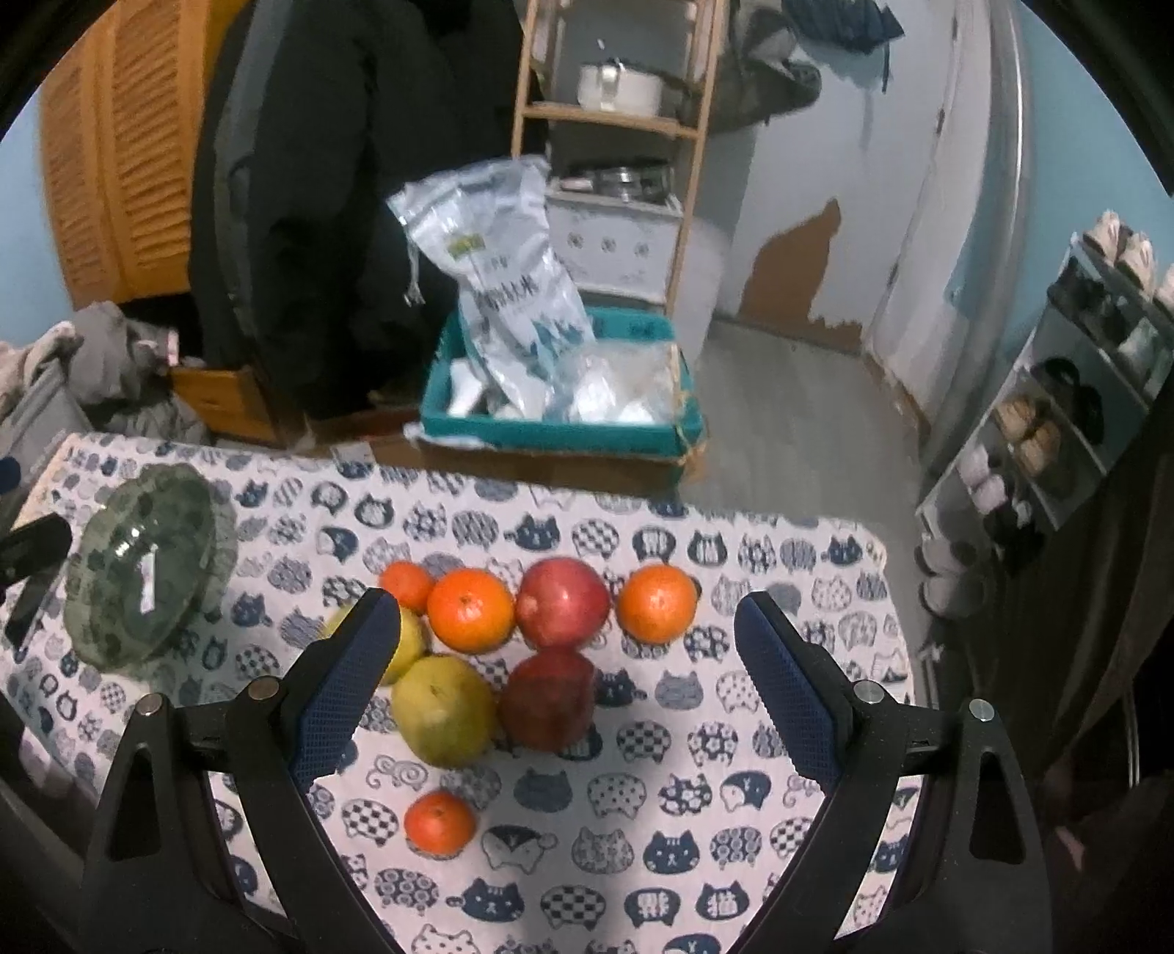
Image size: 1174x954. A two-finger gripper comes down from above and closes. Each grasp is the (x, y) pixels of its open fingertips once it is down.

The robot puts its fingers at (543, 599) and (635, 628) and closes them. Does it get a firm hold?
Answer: No

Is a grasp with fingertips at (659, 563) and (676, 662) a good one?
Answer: Yes

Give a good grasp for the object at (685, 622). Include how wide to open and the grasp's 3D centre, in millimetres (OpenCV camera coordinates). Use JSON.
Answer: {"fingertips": [[607, 597], [704, 624]], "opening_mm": 82, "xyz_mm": [70, 109, 346]}

